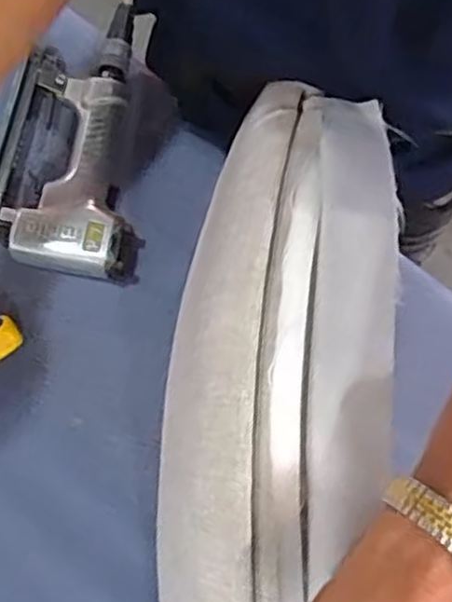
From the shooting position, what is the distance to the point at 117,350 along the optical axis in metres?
0.593

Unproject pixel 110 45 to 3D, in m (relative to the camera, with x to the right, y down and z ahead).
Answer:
(-0.103, -0.228, 0.627)

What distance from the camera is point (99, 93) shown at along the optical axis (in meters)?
0.598

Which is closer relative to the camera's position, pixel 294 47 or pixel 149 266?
pixel 294 47

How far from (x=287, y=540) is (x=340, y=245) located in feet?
0.510

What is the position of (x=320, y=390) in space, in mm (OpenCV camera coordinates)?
(48, 46, 390)

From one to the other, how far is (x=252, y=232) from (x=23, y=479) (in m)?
0.285

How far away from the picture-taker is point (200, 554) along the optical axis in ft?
1.302

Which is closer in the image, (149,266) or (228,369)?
(228,369)

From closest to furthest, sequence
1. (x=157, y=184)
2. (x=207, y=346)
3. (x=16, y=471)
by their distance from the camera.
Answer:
(x=207, y=346) < (x=16, y=471) < (x=157, y=184)

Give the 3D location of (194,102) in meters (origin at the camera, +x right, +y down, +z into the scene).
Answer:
(-0.026, -0.161, 0.580)

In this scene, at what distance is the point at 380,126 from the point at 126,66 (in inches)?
11.39

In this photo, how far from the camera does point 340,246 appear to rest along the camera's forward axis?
40.8 cm

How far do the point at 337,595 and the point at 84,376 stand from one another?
304 mm

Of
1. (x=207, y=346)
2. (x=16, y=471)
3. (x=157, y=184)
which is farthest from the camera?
(x=157, y=184)

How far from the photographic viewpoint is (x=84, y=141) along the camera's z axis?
594 mm

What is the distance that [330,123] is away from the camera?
42.4 cm

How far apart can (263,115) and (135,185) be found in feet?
0.632

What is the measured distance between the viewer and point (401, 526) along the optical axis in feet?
1.106

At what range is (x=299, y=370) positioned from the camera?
393mm

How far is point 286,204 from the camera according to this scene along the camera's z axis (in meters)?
0.417

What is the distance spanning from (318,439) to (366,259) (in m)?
0.099
